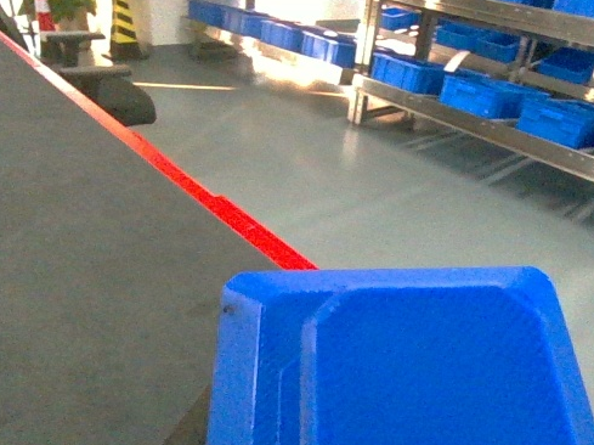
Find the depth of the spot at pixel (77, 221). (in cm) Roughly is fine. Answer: 61
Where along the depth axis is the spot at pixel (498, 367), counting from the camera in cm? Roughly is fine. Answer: 6
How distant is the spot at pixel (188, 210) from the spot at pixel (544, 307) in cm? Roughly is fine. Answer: 61
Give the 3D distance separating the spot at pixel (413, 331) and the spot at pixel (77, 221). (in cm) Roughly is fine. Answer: 61
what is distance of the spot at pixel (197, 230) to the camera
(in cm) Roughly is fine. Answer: 61
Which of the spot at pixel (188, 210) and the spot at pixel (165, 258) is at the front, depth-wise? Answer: spot at pixel (165, 258)
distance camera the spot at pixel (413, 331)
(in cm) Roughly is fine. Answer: 6
